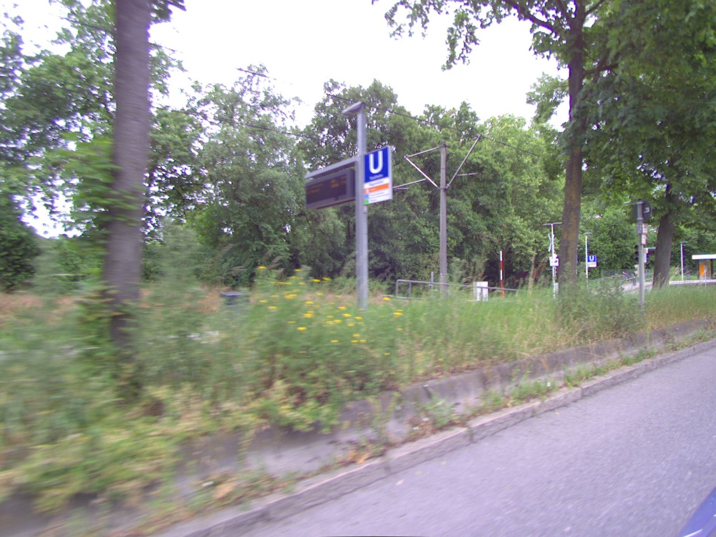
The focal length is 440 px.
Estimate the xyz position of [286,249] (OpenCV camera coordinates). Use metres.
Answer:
(-4.29, -1.13, 26.96)

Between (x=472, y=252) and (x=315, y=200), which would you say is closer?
(x=315, y=200)

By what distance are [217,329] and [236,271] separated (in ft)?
57.0

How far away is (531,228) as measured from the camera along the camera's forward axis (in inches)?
1676

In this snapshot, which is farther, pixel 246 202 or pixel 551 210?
pixel 551 210

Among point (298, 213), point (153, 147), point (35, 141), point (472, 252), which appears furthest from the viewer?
point (472, 252)

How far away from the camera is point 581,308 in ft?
22.2

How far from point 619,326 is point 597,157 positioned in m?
8.86

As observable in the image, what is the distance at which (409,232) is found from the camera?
1137 inches

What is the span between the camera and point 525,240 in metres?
42.7

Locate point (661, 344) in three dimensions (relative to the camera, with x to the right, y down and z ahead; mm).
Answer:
(5062, 1217, 7230)

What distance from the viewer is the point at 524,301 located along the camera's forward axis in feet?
21.5

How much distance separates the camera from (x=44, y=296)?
2.66 metres

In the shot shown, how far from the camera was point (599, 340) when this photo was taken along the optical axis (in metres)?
6.73

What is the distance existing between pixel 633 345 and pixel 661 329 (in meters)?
1.39

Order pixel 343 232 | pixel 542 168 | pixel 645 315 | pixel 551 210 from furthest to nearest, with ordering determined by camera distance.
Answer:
pixel 551 210 → pixel 343 232 → pixel 542 168 → pixel 645 315

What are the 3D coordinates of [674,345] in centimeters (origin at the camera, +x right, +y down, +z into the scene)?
(543, 127, 743)

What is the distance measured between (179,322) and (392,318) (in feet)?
7.99

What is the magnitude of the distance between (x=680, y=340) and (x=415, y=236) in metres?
20.9

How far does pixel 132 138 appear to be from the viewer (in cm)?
366

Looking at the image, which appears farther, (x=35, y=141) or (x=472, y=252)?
(x=472, y=252)

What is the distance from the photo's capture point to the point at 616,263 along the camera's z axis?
46428mm

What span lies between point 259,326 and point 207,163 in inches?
278
